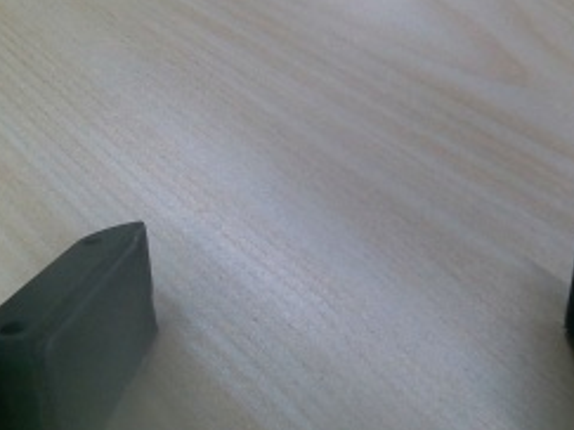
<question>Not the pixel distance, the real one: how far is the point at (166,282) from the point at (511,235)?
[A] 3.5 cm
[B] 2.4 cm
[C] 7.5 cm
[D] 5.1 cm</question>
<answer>C</answer>
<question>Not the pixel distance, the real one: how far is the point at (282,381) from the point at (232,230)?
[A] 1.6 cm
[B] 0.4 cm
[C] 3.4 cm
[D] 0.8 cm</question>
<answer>C</answer>
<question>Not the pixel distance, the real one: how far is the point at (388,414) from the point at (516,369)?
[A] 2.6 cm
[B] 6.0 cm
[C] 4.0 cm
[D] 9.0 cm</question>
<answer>A</answer>
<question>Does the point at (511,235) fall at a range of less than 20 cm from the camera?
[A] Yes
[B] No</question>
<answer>A</answer>
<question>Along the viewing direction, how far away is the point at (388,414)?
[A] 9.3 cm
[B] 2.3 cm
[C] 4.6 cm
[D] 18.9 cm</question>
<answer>A</answer>
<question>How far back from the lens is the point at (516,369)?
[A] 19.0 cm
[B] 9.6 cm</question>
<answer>B</answer>
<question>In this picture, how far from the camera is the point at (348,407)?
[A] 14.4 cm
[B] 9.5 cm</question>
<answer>B</answer>
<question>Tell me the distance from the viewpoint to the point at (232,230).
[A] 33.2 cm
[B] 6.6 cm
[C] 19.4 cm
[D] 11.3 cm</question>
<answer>D</answer>
